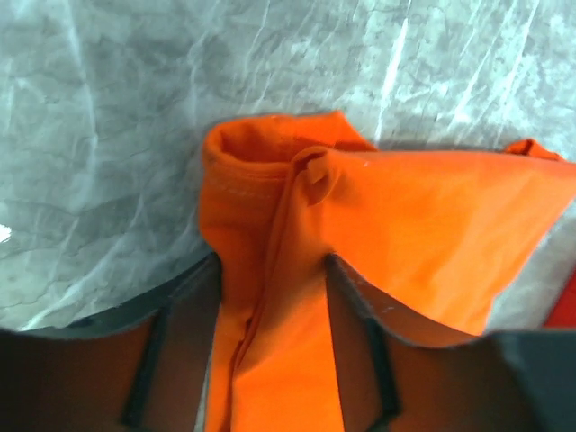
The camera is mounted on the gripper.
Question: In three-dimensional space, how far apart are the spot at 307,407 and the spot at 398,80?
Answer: Approximately 17.4 centimetres.

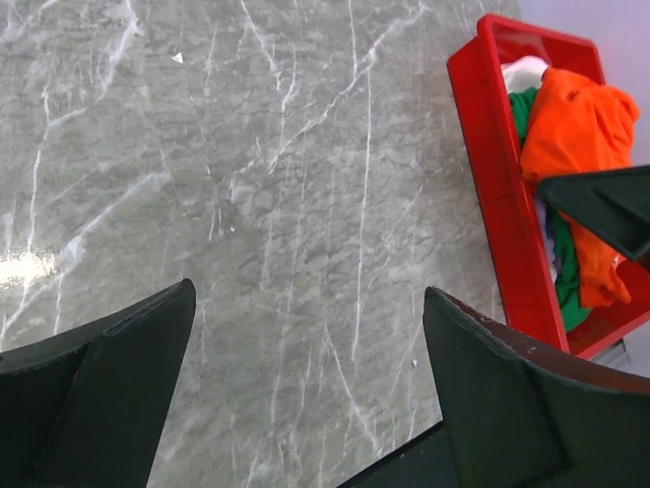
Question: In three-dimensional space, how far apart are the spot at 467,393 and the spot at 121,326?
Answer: Approximately 9.0 centimetres.

